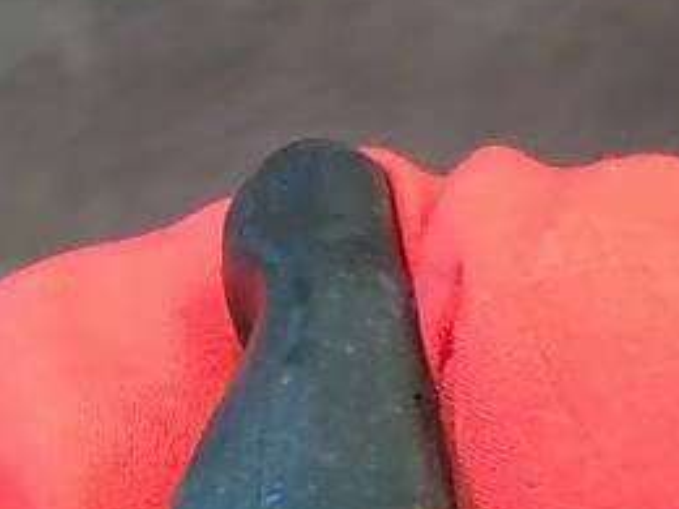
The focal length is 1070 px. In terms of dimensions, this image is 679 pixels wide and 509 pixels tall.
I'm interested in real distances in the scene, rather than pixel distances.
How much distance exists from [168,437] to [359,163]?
0.026 m

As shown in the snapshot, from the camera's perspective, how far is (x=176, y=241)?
109 mm

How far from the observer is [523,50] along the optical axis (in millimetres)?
562

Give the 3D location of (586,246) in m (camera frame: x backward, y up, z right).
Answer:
(-0.067, 0.001, 0.016)

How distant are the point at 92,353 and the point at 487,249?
38 millimetres

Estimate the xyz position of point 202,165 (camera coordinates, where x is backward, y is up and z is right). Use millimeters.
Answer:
(-490, 42, -63)

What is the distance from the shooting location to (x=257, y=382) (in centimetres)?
6.1

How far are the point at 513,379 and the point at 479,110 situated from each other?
0.472m

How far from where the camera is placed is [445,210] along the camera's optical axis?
85 millimetres

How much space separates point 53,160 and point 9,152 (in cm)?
2.1

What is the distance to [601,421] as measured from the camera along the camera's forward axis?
57mm

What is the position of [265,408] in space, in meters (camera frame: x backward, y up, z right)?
(-0.059, -0.008, -0.004)

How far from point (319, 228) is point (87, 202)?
411 millimetres

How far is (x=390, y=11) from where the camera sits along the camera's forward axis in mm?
584

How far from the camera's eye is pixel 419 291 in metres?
0.074

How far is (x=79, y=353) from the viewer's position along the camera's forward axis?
3.67 inches

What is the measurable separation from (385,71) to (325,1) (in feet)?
0.241

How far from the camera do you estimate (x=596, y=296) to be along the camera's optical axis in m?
0.063
